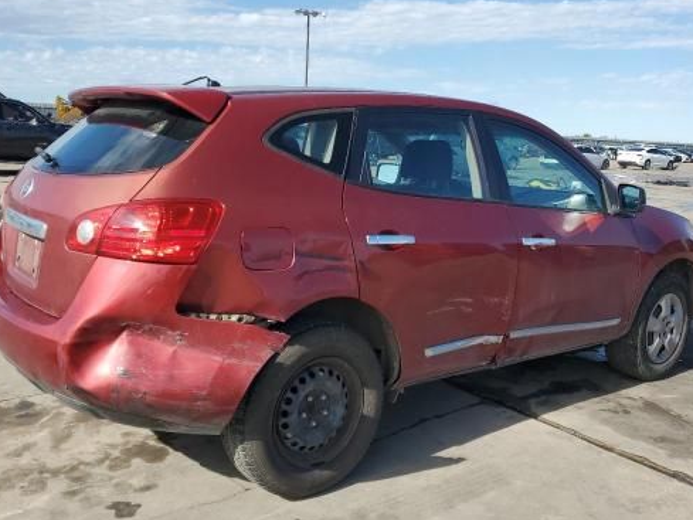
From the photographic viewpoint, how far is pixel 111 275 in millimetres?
2785

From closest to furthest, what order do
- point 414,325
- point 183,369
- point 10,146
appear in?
1. point 183,369
2. point 414,325
3. point 10,146

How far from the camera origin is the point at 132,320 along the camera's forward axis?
278cm

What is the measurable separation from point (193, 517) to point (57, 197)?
1417mm

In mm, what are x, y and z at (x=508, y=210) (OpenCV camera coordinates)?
(839, -257, 3930)

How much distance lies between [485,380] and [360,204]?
2082mm

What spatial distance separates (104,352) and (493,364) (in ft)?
6.84

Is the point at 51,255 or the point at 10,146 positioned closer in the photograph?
the point at 51,255

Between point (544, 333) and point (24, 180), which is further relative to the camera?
point (544, 333)

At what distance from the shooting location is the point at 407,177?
359 centimetres

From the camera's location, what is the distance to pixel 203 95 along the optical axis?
306 centimetres

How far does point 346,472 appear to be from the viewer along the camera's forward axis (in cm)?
337

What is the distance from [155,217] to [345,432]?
1.29 m

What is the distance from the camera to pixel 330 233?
123 inches

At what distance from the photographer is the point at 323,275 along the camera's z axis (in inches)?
121

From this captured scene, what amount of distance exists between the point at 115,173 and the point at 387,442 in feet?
6.30

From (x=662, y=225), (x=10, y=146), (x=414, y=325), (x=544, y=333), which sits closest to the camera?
(x=414, y=325)

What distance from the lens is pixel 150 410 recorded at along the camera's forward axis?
283 centimetres

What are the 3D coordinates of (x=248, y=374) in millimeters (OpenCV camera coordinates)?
(-376, 442, 2900)

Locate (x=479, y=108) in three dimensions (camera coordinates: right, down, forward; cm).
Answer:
(71, -80, 403)

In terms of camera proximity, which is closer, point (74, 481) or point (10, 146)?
point (74, 481)

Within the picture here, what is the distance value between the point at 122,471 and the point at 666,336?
3.68m

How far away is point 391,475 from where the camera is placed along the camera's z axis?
351 centimetres
